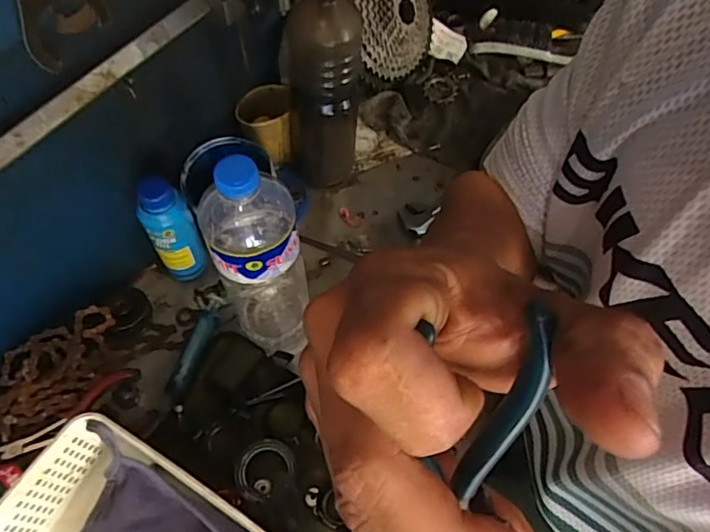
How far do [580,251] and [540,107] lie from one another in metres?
0.10

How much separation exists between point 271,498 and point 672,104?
0.46 m

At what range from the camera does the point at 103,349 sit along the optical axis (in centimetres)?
58.4

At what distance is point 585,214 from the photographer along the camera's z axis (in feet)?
1.10

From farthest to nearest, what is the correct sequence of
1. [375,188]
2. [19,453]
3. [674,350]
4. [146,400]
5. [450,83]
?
1. [450,83]
2. [375,188]
3. [146,400]
4. [19,453]
5. [674,350]

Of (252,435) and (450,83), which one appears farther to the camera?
(450,83)

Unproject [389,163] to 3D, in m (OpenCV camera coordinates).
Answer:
(0.046, -0.139, 0.730)

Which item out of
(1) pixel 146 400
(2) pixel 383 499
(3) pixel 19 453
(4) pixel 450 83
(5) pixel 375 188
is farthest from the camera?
(4) pixel 450 83

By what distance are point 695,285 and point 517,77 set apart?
615 mm

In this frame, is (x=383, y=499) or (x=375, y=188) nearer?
(x=383, y=499)

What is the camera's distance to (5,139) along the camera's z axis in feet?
1.29

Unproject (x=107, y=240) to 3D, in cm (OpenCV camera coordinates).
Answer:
(-26.2, -2.7, 57.4)

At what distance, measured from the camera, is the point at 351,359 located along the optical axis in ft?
0.39

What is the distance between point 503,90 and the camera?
2.549ft

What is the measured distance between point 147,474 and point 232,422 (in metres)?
0.10

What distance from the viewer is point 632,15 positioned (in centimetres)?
27.1

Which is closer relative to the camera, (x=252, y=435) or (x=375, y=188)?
(x=252, y=435)

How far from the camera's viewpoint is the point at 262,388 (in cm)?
56.5

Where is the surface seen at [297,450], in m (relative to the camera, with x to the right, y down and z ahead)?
(-0.057, 0.185, 0.541)

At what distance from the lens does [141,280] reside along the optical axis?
2.086 feet

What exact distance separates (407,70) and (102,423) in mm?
602

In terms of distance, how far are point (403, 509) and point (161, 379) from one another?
0.50m

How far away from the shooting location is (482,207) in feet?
1.17
